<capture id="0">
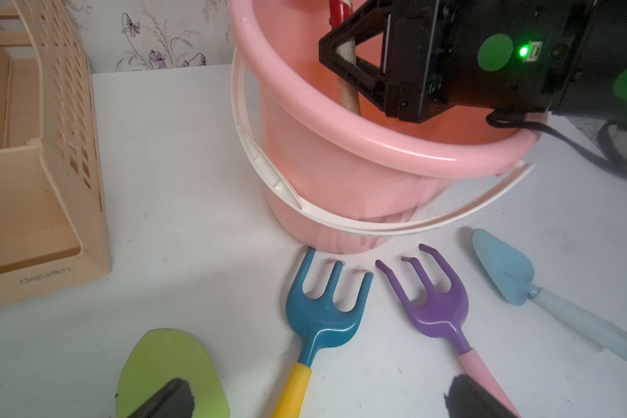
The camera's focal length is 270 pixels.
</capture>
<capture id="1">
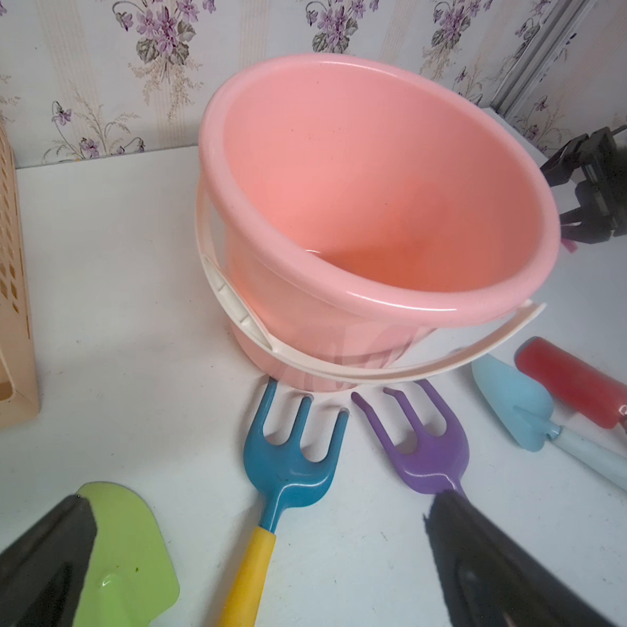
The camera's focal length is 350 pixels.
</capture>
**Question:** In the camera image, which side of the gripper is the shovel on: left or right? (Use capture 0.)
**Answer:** right

